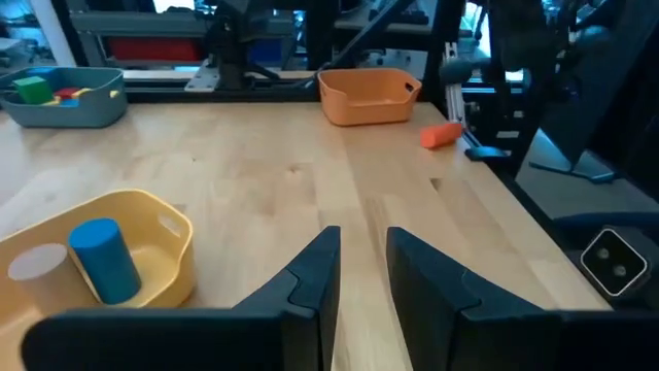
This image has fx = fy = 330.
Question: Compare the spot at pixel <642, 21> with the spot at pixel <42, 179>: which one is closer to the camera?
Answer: spot at pixel <42, 179>

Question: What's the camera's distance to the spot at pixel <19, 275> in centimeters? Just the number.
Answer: 20.1

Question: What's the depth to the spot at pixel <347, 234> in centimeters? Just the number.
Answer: 33.0

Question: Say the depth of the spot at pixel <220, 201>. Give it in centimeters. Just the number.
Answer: 36.3

